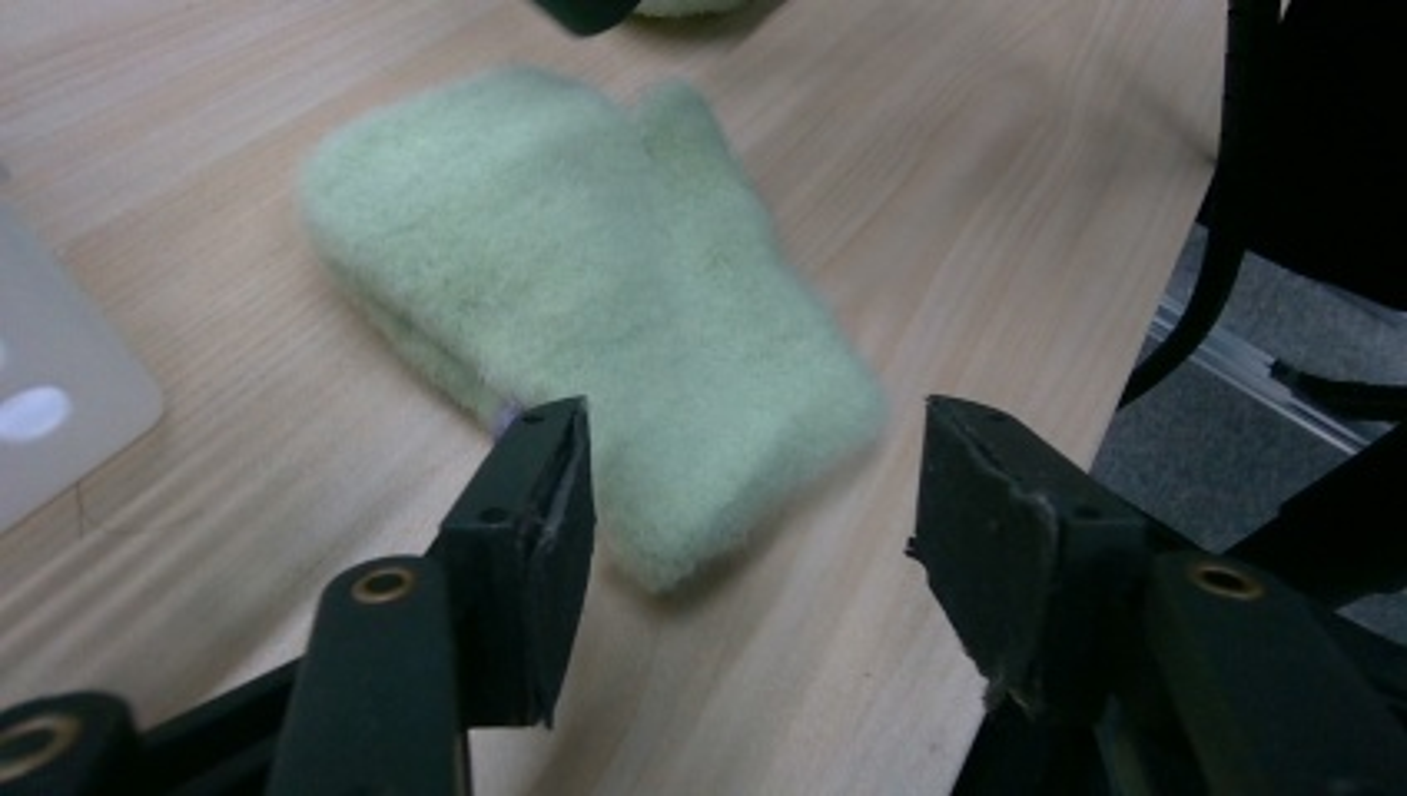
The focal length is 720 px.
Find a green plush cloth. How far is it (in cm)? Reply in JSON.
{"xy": [539, 223], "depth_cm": 12.9}
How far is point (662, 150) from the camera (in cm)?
14.8
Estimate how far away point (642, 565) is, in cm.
10.1
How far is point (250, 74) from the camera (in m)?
0.168
